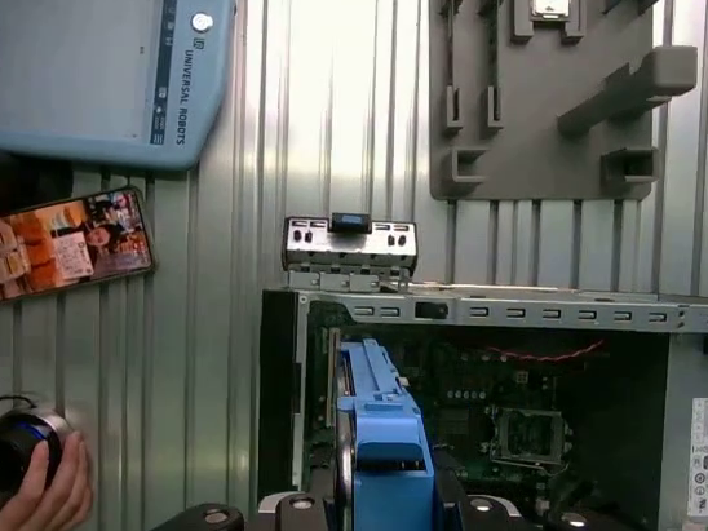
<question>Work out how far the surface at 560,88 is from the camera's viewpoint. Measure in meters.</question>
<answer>0.475</answer>
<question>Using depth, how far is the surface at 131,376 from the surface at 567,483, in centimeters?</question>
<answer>41.2</answer>
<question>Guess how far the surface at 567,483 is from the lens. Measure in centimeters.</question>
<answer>46.0</answer>
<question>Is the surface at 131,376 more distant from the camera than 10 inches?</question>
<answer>yes</answer>
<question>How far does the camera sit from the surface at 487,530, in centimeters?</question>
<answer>9.9</answer>
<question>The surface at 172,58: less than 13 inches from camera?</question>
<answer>no</answer>
